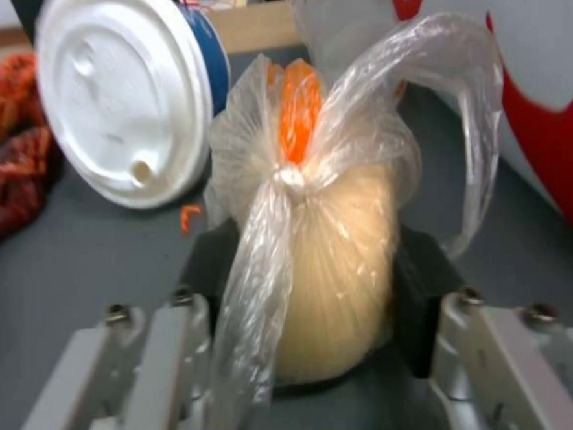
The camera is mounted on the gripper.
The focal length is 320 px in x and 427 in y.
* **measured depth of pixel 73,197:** 0.224 metres
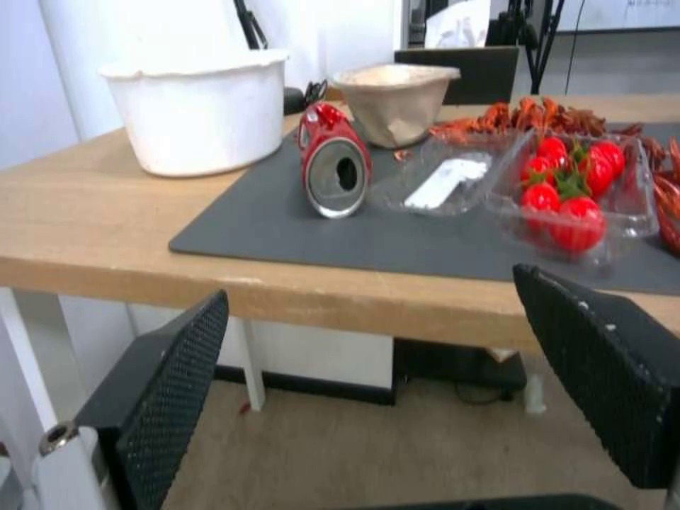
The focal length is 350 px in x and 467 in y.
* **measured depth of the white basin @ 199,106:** 0.370 metres
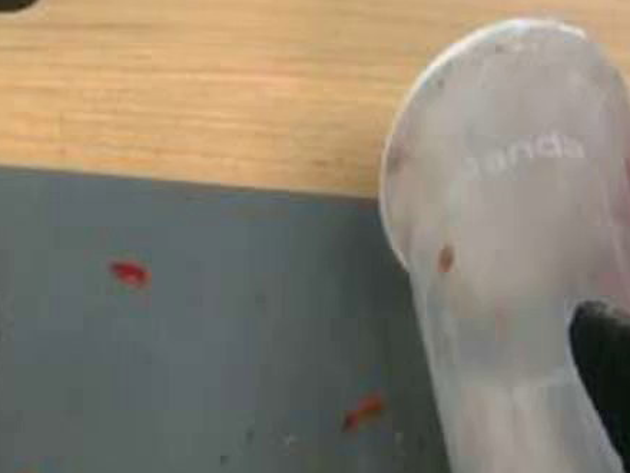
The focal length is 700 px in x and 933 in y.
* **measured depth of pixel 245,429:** 0.254 metres
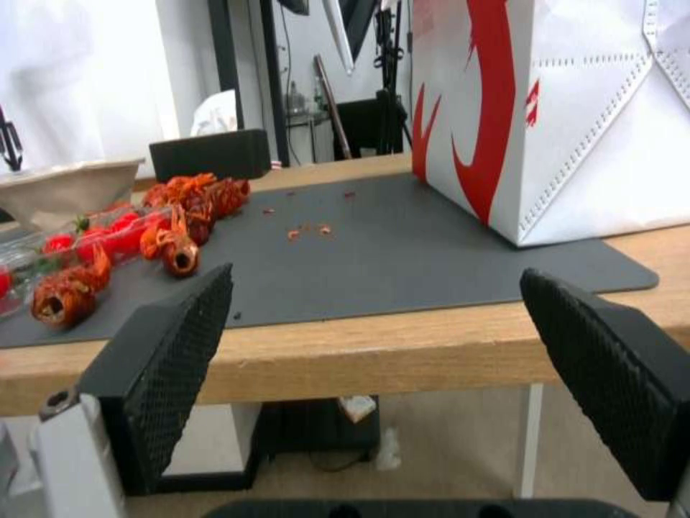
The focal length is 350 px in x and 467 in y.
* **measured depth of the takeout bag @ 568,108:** 0.237 metres
